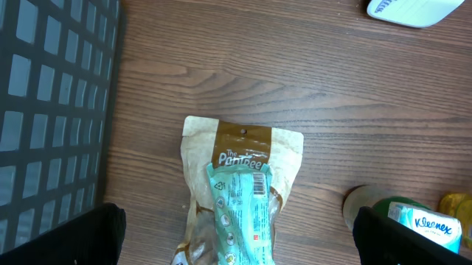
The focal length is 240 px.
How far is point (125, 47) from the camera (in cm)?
31.9
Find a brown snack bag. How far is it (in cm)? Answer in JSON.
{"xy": [222, 143], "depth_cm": 29.2}
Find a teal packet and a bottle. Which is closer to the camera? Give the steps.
Teal packet: at (240, 183), depth ≈ 26.5 cm
Bottle: at (456, 202), depth ≈ 29.2 cm
Compare the depths: 26.5 < 29.2
Answer: teal packet
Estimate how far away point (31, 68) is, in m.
0.16
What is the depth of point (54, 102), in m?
0.19
